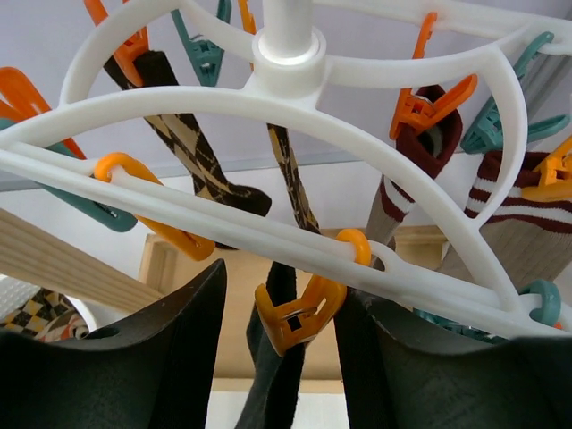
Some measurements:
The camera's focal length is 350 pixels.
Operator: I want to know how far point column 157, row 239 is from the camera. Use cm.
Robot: 58.5
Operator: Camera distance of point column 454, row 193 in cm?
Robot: 61.6
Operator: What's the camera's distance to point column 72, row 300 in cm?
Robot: 51.6
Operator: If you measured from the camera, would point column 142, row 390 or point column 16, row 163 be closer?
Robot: point column 142, row 390
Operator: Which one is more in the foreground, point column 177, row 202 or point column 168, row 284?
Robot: point column 177, row 202
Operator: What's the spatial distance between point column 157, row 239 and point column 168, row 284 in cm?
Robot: 8.1
